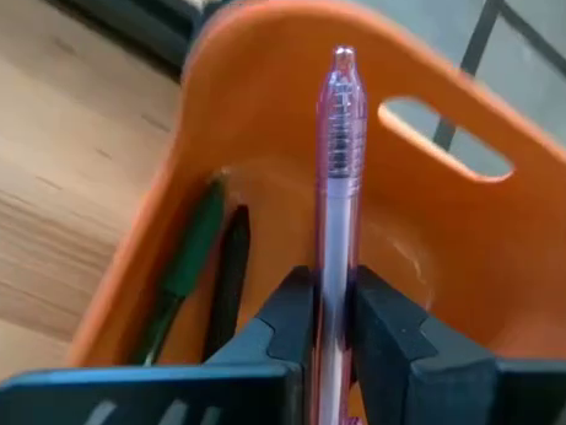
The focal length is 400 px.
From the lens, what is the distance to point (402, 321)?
0.238 feet

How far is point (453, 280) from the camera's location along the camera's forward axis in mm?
166

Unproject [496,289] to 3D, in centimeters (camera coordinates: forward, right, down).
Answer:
(15.3, 8.4, 3.0)

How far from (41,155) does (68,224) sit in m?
0.03

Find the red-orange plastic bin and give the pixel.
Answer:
(534,241)

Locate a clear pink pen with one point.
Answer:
(337,192)

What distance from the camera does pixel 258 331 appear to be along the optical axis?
6.9 centimetres

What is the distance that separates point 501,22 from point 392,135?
5.242 feet

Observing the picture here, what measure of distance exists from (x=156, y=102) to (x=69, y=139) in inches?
1.31

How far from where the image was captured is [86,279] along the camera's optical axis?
13.7cm

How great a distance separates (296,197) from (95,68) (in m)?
0.09

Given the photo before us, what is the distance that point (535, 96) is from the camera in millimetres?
1427

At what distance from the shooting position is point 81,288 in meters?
0.14

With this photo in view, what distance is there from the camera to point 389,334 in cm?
7.0

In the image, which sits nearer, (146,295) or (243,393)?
(243,393)

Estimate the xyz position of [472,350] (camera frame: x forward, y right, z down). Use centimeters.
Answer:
(6.1, 3.0, 2.2)

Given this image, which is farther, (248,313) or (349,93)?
(248,313)

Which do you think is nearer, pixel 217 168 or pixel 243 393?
pixel 243 393

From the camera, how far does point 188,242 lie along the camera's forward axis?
5.35 inches
